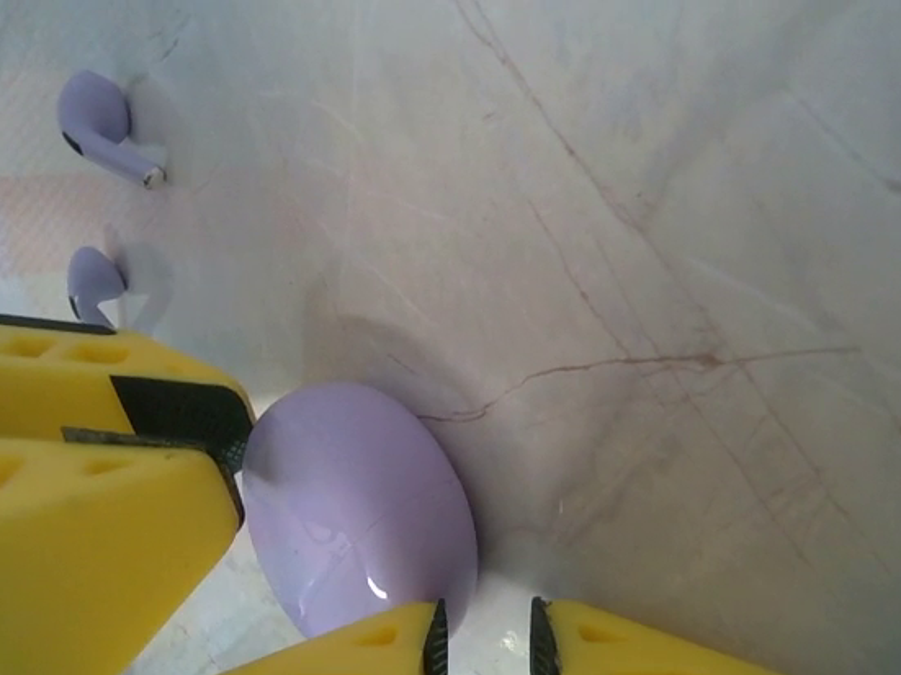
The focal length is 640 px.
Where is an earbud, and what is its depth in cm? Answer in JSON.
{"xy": [94, 111], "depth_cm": 14.7}
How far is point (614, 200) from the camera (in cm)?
7.2
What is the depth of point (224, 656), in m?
0.215
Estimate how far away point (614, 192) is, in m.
0.071
